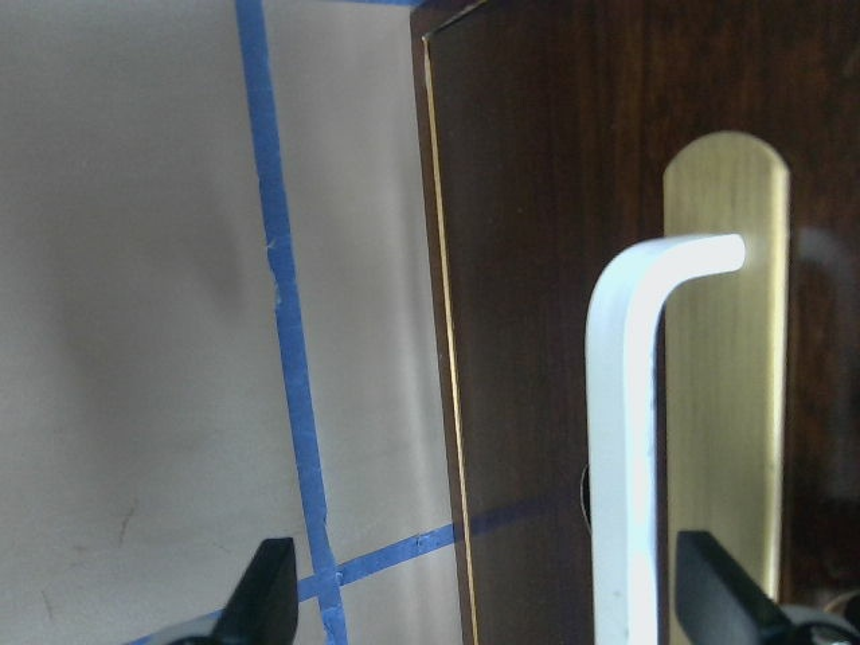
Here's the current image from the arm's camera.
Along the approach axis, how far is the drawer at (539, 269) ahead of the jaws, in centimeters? 5.3 centimeters
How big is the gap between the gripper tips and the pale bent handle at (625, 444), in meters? 0.056 meters
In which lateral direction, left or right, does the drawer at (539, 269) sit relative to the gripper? Right
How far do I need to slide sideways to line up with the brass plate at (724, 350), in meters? Right 0.051 meters
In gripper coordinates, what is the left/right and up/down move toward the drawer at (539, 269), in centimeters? Right 2.2 centimeters / up 7.0 centimeters
